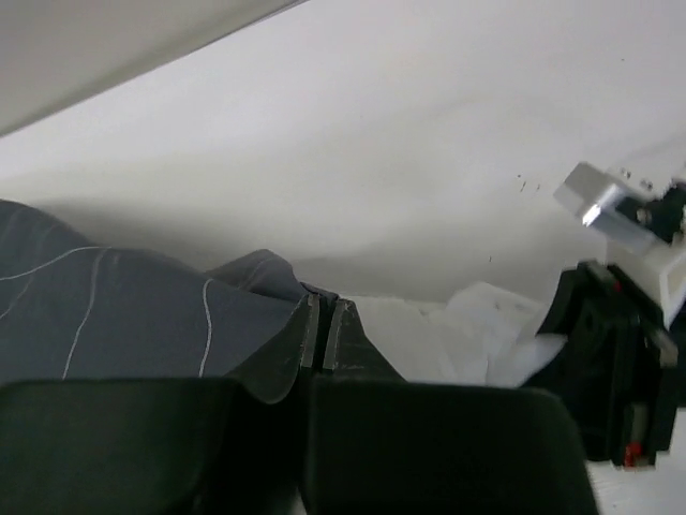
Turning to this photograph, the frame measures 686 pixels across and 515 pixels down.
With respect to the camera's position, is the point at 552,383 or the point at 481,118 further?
the point at 481,118

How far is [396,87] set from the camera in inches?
17.99

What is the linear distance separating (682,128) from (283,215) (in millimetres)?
405

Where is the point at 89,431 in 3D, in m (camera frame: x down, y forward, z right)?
(0.013, 0.032, -0.019)

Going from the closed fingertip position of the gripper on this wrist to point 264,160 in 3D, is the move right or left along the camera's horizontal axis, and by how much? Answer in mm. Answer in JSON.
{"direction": "left", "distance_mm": 82}

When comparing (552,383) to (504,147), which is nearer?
(552,383)

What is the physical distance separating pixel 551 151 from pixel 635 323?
0.883 feet

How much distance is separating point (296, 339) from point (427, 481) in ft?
0.248

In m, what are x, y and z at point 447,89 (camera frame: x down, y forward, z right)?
(-0.183, 0.447, 0.111)

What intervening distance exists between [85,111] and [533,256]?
1.797 feet

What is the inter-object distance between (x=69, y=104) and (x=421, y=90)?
43.4 centimetres

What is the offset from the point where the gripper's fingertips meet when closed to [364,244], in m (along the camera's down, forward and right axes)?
(-0.035, 0.291, 0.029)

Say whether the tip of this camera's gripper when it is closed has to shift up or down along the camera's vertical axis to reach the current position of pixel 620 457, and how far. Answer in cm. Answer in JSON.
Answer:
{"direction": "down", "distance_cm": 9.1}

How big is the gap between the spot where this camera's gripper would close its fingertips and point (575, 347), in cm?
15.8

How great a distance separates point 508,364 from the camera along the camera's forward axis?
27.4cm

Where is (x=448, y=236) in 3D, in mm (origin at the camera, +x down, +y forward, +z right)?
(-25, 427, 107)

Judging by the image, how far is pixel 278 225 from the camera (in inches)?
18.03

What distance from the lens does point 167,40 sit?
1.600 feet

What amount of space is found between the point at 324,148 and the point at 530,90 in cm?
22.3

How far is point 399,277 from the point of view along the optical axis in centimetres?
43.0

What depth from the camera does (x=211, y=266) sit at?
0.464m

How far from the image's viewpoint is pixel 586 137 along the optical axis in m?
0.418

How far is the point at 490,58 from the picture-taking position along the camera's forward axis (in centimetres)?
44.4

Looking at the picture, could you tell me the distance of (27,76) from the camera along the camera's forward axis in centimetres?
46.7
